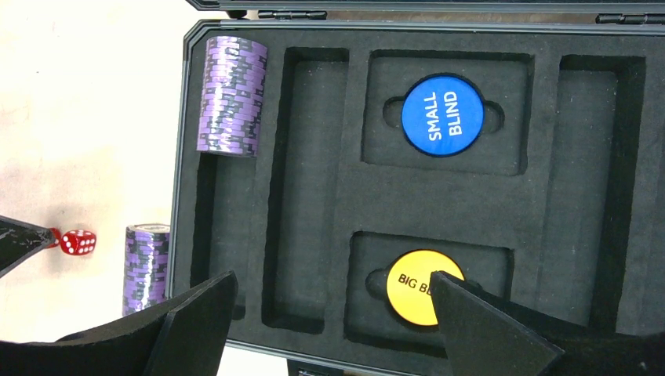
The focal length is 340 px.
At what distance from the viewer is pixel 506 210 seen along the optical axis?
0.186 meters

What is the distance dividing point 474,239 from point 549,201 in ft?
0.182

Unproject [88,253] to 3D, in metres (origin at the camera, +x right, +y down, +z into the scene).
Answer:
(-0.217, 0.053, 0.292)

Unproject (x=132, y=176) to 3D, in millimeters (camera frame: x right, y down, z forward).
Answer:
(-176, -13, 288)

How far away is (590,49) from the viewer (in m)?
0.179

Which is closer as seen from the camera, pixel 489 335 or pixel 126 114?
pixel 489 335

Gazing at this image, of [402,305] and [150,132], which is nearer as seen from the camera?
[402,305]

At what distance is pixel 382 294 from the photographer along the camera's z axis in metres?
0.217

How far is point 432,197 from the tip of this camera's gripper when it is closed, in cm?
8.0

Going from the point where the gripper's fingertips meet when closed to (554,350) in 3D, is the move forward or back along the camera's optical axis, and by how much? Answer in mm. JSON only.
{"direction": "back", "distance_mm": 82}

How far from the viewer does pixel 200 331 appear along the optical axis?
0.342 feet

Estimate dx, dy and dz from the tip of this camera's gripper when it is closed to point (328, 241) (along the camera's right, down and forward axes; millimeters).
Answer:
(-5, -3, 81)

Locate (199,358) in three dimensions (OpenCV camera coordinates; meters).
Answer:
(-0.042, 0.051, 0.103)

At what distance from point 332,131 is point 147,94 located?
6.78 inches

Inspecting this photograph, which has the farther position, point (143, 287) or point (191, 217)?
point (143, 287)

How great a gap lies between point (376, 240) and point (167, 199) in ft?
0.600

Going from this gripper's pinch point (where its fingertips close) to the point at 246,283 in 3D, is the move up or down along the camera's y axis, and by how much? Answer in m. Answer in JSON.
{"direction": "down", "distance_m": 0.028}

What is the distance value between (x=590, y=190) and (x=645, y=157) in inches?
1.24

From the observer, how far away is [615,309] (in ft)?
0.588

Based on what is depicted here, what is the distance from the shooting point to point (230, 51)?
0.647 feet

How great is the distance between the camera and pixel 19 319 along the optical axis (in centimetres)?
31.4

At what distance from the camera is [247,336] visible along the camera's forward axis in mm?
216

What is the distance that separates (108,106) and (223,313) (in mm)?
256

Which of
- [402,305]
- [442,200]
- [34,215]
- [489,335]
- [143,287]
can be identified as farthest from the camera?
[34,215]

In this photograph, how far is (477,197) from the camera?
7.42 inches

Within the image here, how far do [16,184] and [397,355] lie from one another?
14.31 inches

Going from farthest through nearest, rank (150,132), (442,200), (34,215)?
(34,215)
(150,132)
(442,200)
